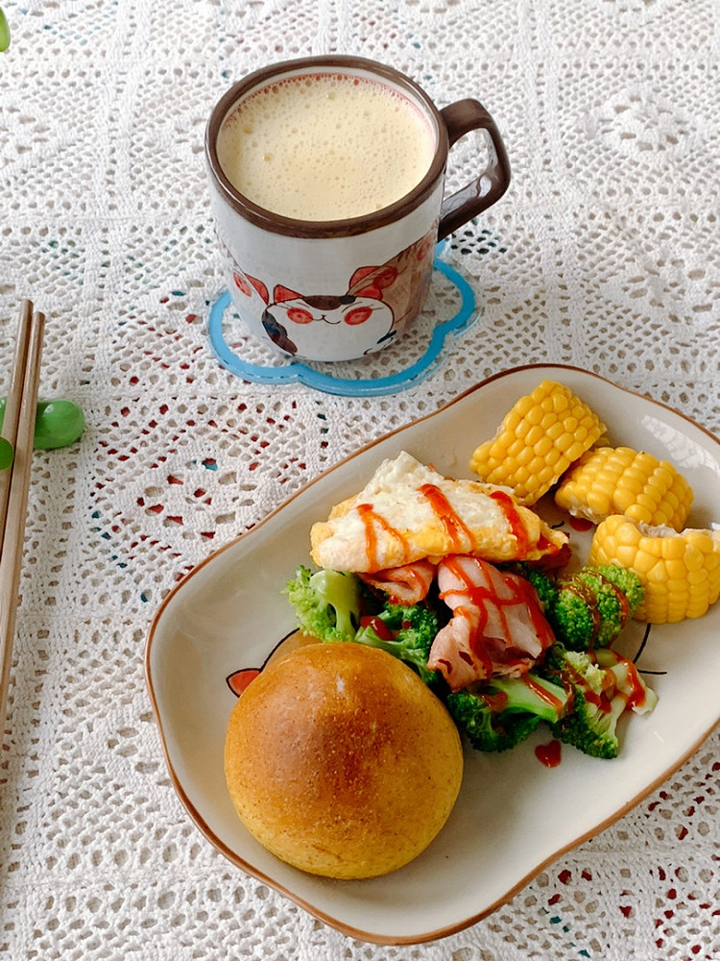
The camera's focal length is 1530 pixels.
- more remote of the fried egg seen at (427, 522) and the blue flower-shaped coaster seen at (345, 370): blue flower-shaped coaster
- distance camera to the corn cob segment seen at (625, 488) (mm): 551
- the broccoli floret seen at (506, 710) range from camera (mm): 525
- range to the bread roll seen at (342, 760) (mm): 490
